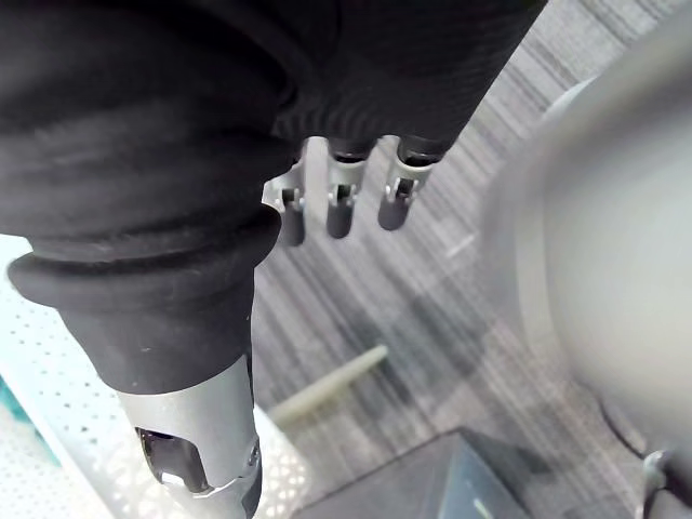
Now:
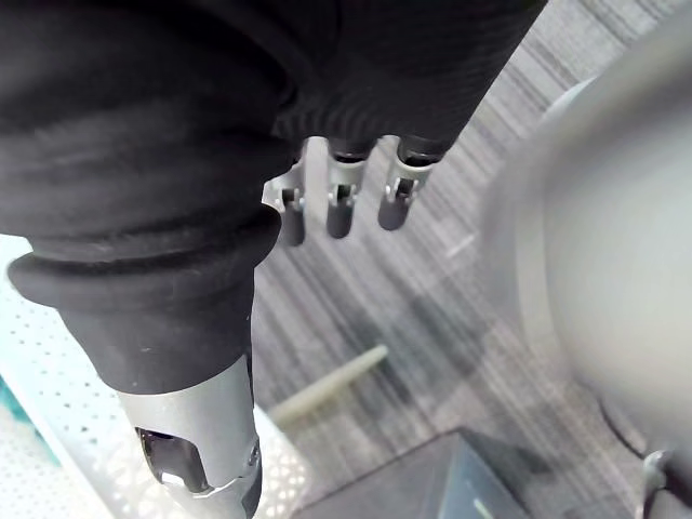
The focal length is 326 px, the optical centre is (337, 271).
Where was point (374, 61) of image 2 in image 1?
on the gripper
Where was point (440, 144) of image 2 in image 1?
on the gripper
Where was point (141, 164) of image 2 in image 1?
on the gripper
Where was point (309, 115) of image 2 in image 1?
on the gripper
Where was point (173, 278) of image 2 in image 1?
on the gripper
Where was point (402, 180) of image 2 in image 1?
on the gripper
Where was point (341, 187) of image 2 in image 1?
on the gripper
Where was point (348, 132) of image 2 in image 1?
on the gripper
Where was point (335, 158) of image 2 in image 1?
on the gripper
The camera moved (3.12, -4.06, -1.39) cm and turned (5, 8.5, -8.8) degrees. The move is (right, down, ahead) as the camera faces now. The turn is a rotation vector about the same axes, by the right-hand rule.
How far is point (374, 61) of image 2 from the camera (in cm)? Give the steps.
In image 1: it moves with the camera, so can't triangulate
Depth ≈ 6.3 cm
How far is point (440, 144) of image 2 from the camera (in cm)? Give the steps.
In image 1: it moves with the camera, so can't triangulate
Depth ≈ 11.7 cm
